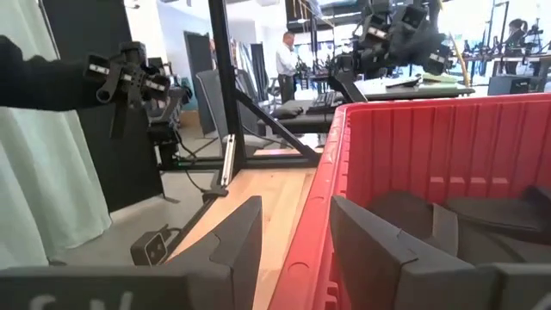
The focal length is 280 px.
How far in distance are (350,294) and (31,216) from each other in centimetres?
220.8

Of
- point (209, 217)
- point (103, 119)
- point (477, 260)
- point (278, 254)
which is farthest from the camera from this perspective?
point (103, 119)

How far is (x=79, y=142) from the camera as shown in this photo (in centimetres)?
204.1

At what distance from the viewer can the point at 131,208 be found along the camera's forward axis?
2.53 m

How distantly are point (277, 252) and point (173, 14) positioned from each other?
6.05 m

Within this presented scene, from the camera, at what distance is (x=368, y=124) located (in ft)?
1.57

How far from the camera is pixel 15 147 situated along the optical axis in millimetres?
1630

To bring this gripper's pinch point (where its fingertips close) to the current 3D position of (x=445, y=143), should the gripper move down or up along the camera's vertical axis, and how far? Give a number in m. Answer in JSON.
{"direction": "up", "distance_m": 0.042}

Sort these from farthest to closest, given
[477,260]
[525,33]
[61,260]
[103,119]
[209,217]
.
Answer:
[525,33]
[103,119]
[61,260]
[209,217]
[477,260]

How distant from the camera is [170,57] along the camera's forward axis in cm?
553.0

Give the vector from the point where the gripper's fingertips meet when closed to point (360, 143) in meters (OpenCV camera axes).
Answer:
(0.140, -0.043, 0.375)

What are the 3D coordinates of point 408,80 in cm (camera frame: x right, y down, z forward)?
(53.9, -30.7, 110.9)

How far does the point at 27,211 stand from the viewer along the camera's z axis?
65.42 inches

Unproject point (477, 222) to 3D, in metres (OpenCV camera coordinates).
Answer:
(0.306, 0.098, 0.415)

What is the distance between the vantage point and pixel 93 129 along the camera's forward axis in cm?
218.7

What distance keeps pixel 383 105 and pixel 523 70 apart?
5449mm

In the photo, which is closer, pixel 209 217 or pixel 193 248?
pixel 193 248

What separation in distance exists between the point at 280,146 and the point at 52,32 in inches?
81.31

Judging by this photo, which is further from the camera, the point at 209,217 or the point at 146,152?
the point at 146,152

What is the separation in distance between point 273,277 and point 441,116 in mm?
365

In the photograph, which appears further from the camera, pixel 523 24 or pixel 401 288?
pixel 523 24

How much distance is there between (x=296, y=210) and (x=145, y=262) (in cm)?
28.0

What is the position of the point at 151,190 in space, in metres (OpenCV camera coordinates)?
(-1.143, 0.313, 2.623)

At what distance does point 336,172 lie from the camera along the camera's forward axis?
0.23 meters

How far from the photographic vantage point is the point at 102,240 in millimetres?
2053

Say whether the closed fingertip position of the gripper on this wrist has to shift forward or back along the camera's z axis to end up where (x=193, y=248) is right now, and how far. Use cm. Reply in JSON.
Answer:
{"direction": "back", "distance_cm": 4.4}

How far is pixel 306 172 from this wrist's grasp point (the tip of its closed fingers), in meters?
0.64
